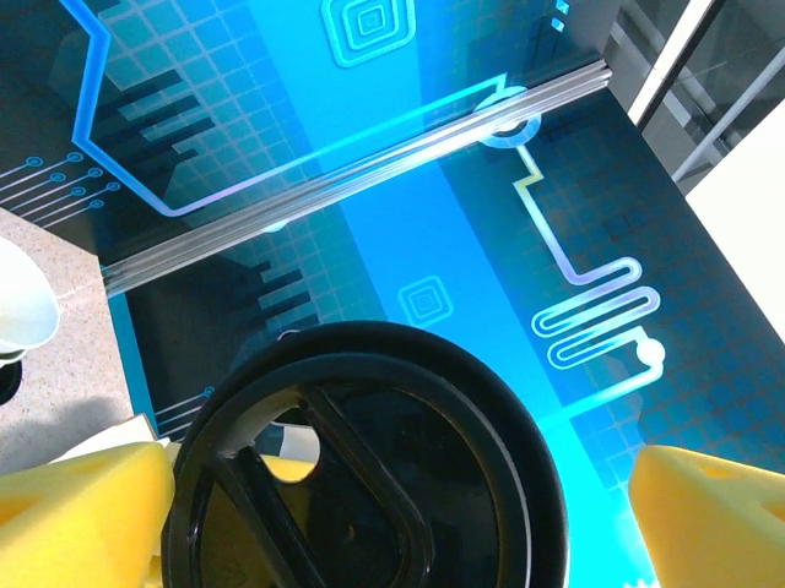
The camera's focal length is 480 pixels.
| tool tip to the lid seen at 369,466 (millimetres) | 6 |
